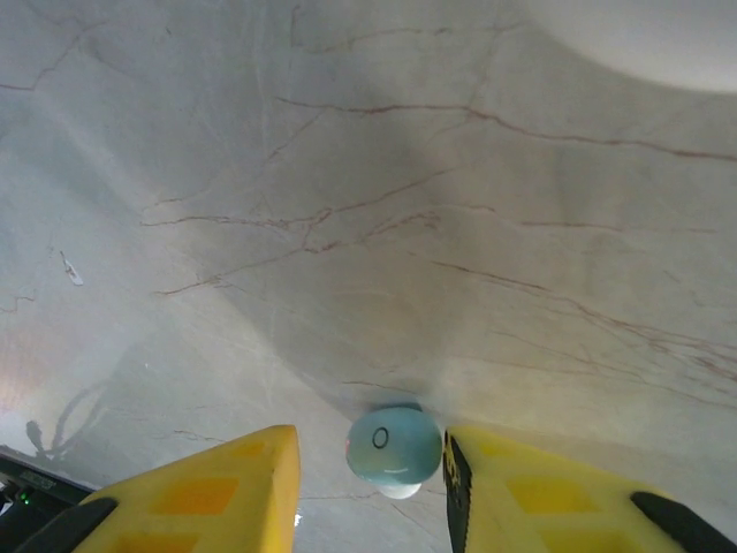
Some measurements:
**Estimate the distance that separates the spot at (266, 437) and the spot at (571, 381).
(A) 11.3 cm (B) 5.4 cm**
B

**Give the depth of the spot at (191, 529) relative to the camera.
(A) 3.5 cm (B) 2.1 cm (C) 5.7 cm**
C

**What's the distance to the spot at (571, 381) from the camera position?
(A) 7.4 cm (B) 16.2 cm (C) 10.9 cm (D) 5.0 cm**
A

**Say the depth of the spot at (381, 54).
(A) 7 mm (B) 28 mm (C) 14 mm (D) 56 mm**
D

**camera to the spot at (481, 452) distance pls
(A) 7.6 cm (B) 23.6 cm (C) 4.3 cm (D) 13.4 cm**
A

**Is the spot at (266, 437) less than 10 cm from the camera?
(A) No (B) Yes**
B

